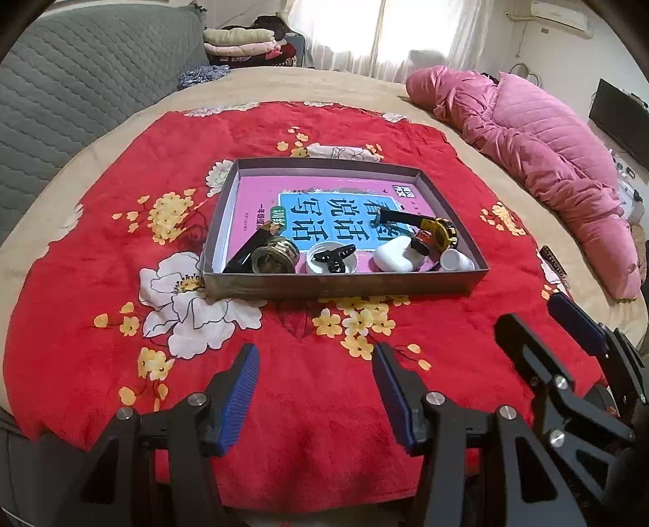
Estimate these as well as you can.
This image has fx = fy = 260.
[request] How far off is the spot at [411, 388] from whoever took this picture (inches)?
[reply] 3.1
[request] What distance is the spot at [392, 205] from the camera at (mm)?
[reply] 360
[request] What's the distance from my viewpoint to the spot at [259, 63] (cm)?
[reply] 137.9
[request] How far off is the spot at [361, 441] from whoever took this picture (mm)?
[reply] 158
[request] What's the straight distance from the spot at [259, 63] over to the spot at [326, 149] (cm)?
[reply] 160.9
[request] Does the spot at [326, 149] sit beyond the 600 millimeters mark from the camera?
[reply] No
